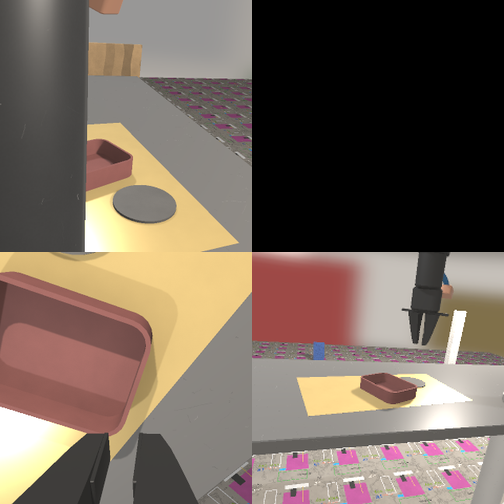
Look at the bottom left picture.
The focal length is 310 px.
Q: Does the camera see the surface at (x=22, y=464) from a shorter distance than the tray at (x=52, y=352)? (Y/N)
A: N.
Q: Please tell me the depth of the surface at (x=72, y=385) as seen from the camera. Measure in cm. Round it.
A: The distance from the camera to the surface at (x=72, y=385) is 31 cm.
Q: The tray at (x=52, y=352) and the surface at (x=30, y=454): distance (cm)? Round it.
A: The actual distance between the tray at (x=52, y=352) and the surface at (x=30, y=454) is close to 12 cm.
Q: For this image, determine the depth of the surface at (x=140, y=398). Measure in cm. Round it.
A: From the viewpoint of this photo, the surface at (x=140, y=398) is 31 cm away.
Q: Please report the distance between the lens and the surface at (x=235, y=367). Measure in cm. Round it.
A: The estimated depth of the surface at (x=235, y=367) from the camera is 29 cm.
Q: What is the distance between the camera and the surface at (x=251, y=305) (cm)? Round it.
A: As far as I can tell, the surface at (x=251, y=305) is 27 cm from the camera.
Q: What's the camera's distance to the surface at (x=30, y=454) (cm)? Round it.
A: As far as I can tell, the surface at (x=30, y=454) is 35 cm from the camera.
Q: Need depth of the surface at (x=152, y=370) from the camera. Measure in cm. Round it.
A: The surface at (x=152, y=370) is at a depth of 30 cm.
